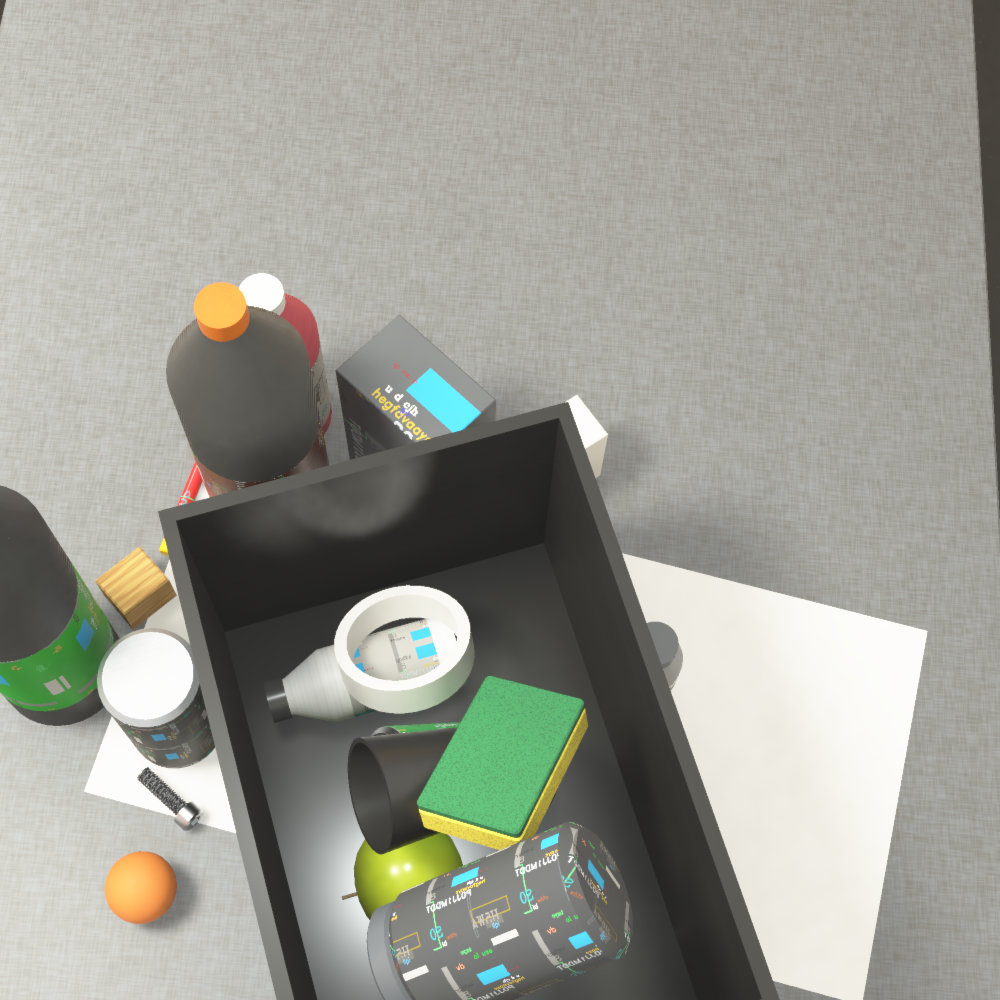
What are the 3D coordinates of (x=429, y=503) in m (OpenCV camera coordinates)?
(-0.046, 0.002, 1.088)

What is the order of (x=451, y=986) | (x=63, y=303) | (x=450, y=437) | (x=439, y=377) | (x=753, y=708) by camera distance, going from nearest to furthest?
1. (x=451, y=986)
2. (x=450, y=437)
3. (x=439, y=377)
4. (x=753, y=708)
5. (x=63, y=303)

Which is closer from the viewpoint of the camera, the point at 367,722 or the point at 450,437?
the point at 450,437

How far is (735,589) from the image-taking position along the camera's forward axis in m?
1.216

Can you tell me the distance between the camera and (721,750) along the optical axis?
1.170 metres

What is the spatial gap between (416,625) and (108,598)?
0.225 meters

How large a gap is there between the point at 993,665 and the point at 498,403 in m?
0.415

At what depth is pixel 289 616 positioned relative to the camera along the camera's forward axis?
47.20 inches

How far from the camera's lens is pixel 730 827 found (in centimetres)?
114.9

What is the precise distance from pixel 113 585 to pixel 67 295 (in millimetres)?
266

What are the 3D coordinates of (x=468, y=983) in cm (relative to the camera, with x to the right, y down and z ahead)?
(-1.7, 26.2, 89.4)

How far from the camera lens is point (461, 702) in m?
1.177

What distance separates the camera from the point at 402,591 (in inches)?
44.87

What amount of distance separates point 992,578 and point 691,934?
36.8 centimetres

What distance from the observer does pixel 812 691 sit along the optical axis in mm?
1188

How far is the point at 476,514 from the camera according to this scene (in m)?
1.131

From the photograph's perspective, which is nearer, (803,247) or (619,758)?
(619,758)
